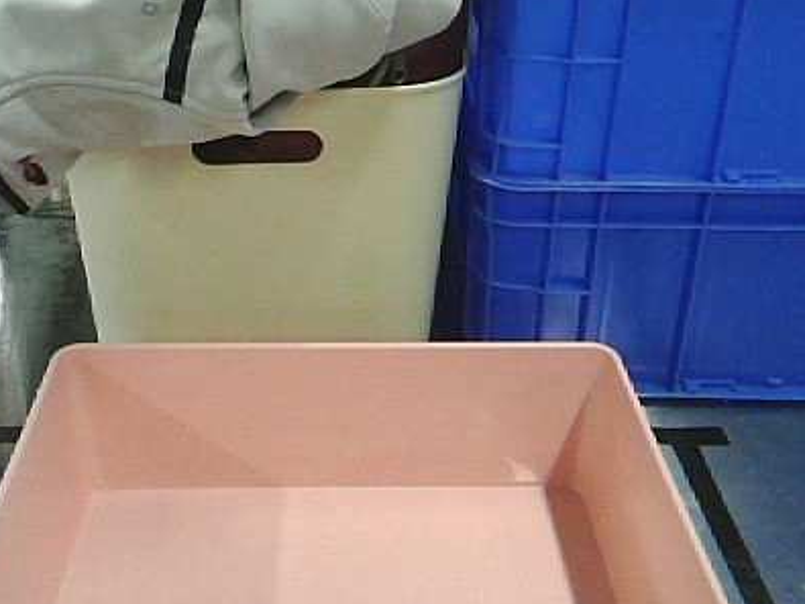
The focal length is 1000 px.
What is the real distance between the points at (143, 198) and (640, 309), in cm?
33.2
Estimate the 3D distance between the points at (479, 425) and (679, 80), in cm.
23.7
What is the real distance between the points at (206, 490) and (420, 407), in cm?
14.1
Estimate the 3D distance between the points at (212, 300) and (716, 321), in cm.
33.6
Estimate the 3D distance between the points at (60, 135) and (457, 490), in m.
0.314
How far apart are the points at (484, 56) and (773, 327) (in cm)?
27.2
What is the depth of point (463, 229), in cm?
70.1
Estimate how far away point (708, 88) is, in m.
0.599
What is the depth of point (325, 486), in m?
0.608
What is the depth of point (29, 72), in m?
0.480
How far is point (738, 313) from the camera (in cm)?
66.9
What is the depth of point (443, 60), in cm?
61.3
